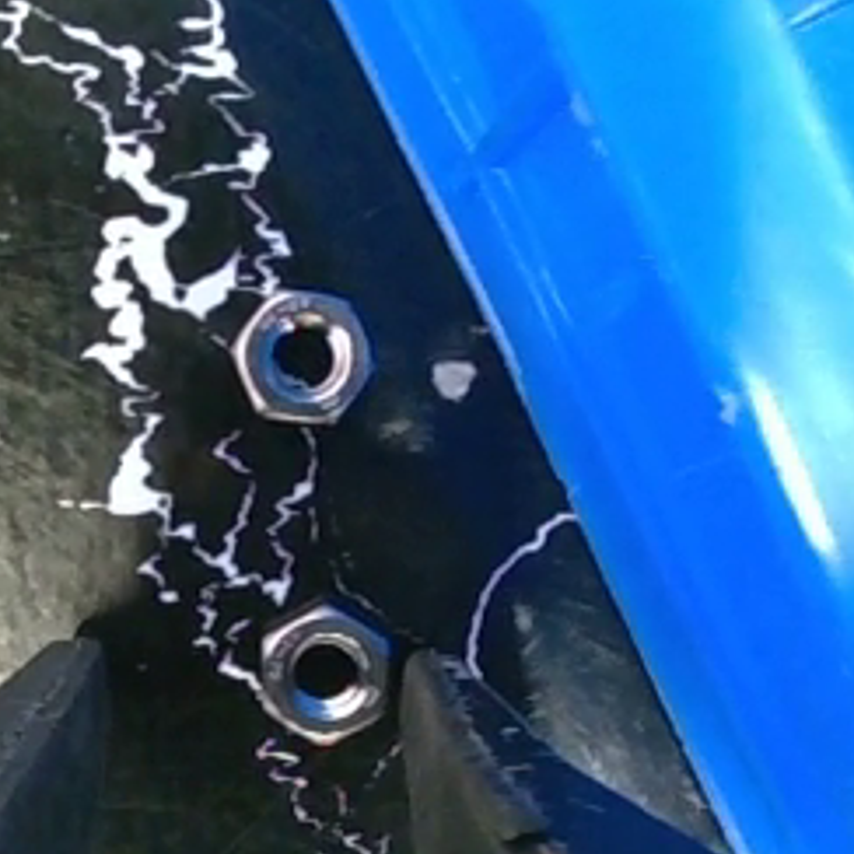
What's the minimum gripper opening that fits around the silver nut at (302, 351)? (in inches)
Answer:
0.6 inches.
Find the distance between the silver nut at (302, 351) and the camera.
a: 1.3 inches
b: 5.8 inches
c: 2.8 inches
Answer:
b
